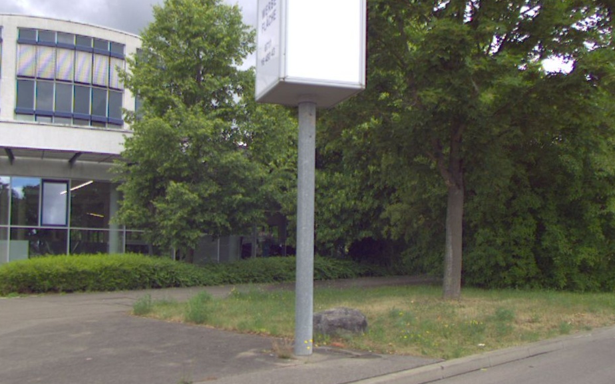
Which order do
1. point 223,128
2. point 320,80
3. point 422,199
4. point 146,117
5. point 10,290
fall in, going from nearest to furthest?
point 320,80, point 10,290, point 146,117, point 422,199, point 223,128

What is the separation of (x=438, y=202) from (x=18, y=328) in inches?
476

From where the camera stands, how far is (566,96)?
1351cm

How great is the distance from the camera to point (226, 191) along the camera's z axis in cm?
1908

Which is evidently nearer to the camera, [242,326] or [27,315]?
[242,326]

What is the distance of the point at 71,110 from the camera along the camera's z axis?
1299 inches

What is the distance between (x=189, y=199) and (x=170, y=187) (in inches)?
25.7

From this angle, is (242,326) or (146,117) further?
(146,117)

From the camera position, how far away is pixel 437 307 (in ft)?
36.0

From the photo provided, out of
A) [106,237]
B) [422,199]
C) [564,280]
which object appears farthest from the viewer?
[106,237]

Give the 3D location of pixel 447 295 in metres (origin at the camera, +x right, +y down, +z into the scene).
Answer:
(2.59, 1.89, 12.88)

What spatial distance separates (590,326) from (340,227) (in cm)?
1306

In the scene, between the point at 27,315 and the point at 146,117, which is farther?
the point at 146,117

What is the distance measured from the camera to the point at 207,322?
9.85 m

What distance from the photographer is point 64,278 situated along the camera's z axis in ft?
48.9

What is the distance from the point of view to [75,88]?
33.3 meters

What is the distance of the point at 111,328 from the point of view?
900cm

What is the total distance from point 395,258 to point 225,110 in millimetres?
9441

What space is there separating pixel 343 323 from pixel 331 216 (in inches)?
579

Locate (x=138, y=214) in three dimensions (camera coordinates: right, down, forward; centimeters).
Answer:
(-495, 63, 1890)

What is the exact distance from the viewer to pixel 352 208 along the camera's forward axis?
23.3 metres

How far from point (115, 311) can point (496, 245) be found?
958 centimetres

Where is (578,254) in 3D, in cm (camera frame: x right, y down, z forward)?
(621, 143, 1638)
